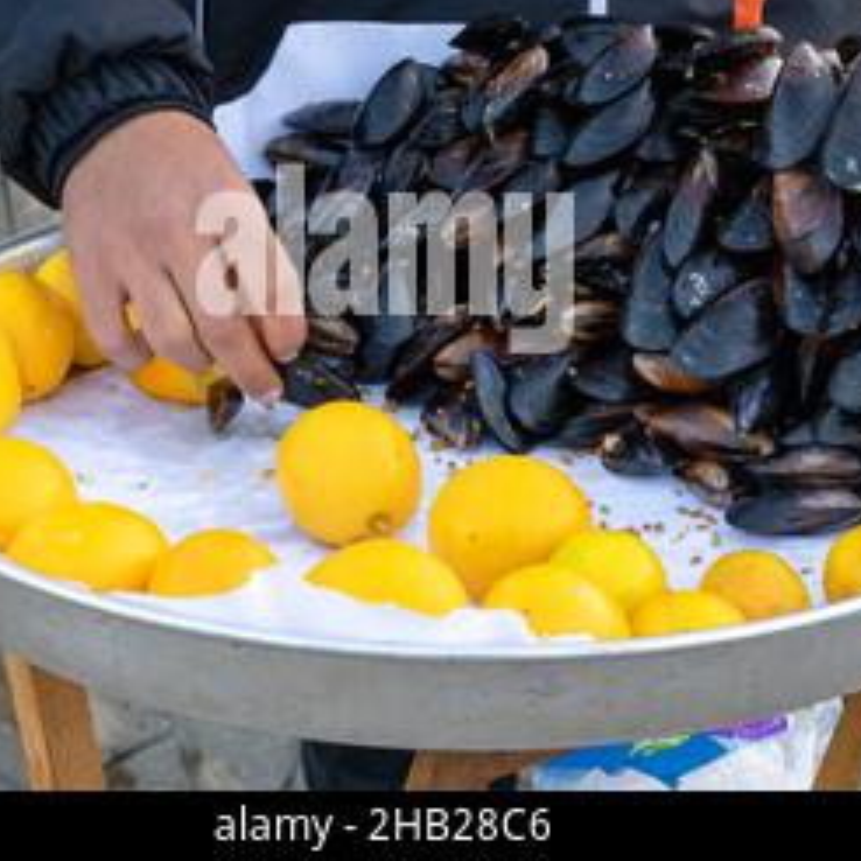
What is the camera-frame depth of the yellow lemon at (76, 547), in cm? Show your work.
Opposite edges: (16, 533), (153, 571)
Actual size across the line of sight ≈ 7.7 cm
Size in the image = √((153 − 16)² + (571 − 533)²) = 142 px
Focal length ≈ 2170 px
Depth = focal length × actual size ÷ size in the image = 2170 × 7.7 ÷ 142 = 117.7 cm
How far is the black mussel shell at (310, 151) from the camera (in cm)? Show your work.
Opposite edges: (266, 149), (345, 150)
Actual size across the line of sight ≈ 5.5 cm
Size in the image = √((345 − 266)² + (150 − 149)²) = 79 px
Depth = focal length × actual size ÷ size in the image = 2170 × 5.5 ÷ 79 = 151.1 cm
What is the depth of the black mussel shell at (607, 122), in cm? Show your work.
Opposite edges: (564, 159), (656, 104)
Actual size across the line of sight ≈ 6.7 cm
Size in the image = √((656 − 564)² + (159 − 104)²) = 107 px
Depth = focal length × actual size ÷ size in the image = 2170 × 6.7 ÷ 107 = 135.9 cm
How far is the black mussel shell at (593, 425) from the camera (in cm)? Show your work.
Opposite edges: (553, 439), (632, 408)
Actual size across the line of sight ≈ 5.3 cm
Size in the image = √((632 − 553)² + (439 − 408)²) = 85 px
Depth = focal length × actual size ÷ size in the image = 2170 × 5.3 ÷ 85 = 135.3 cm
